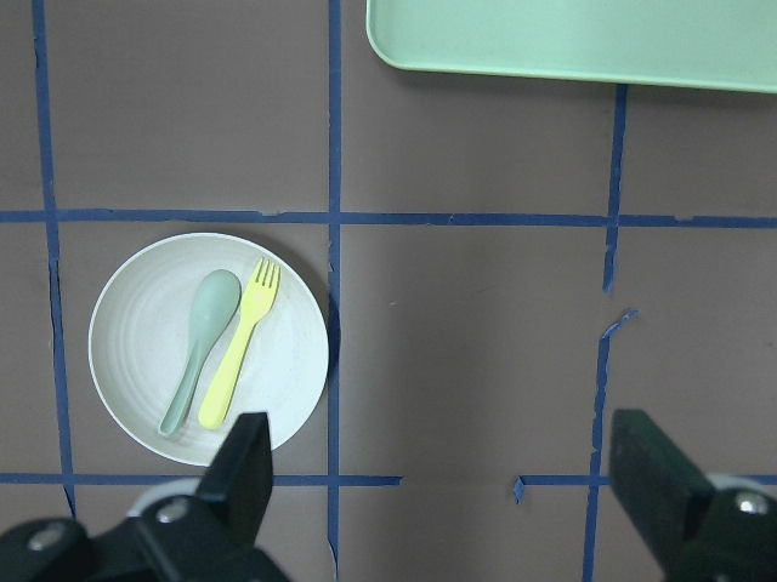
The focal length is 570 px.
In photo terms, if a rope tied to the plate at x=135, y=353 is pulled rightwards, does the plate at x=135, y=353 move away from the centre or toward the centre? toward the centre
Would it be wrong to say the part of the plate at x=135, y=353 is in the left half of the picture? no
